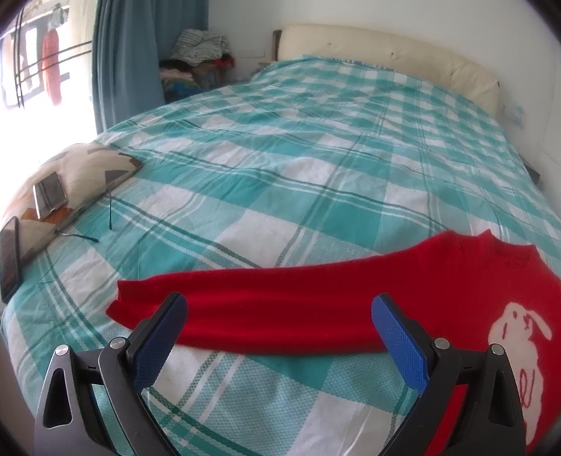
Of the red sweater seen at (355, 302) and the patterned pillow seen at (84, 172), the more distant from the viewpoint is the patterned pillow.
When the surface at (437, 93) and the bed seen at (281, 150) are compared by distance to the camera, the closer is the bed seen at (281, 150).
When the surface at (255, 168) and the surface at (148, 235) are compared by camera distance, the farther is the surface at (255, 168).
The actual distance between the patterned pillow seen at (84, 172) and the red sweater seen at (355, 302) is close to 0.537 m.
Along the camera's viewing axis, the surface at (211, 171) is 0.387 m out.
The distance from the camera to the surface at (205, 161) comes out to 0.416 m.
Along the optical axis, the surface at (431, 217) lies beyond the surface at (314, 278) by 0.063 m.
